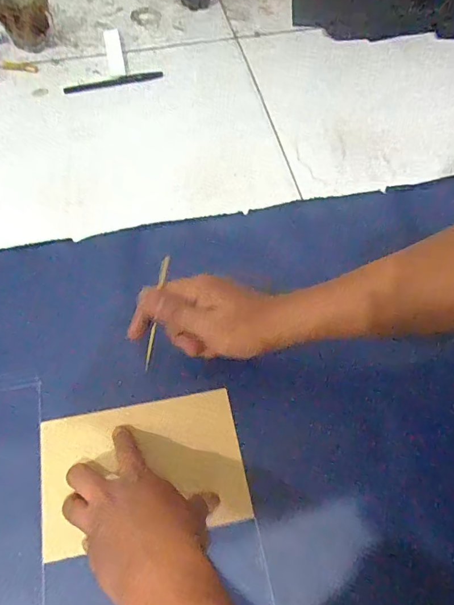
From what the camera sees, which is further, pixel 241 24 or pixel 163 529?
pixel 241 24

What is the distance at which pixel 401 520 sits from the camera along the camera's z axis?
0.376 m

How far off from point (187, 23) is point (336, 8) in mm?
307

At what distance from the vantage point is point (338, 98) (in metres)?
0.627

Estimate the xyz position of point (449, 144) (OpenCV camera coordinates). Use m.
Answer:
(0.309, -0.217, 0.610)

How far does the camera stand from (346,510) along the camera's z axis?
1.245ft

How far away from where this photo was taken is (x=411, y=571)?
349 mm

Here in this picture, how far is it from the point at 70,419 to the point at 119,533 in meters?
0.158

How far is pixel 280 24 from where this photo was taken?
2.413 ft

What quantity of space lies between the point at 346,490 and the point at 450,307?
0.194m

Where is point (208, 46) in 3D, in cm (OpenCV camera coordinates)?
(-3.0, -40.0, 68.8)

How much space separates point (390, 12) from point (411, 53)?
234mm

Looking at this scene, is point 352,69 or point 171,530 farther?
point 352,69

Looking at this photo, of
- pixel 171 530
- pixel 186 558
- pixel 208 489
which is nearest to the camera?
pixel 186 558

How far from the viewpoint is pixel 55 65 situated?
0.653 m

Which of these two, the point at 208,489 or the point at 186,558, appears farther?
the point at 208,489

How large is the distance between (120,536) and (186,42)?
0.720 m

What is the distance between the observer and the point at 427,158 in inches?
23.71

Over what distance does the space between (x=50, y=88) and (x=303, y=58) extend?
0.384 meters

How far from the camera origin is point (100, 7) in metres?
0.735

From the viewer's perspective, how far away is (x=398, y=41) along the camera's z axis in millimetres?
709

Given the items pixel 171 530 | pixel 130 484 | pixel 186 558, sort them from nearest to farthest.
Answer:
pixel 186 558
pixel 171 530
pixel 130 484

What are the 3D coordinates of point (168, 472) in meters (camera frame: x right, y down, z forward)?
(-0.055, 0.159, 0.375)
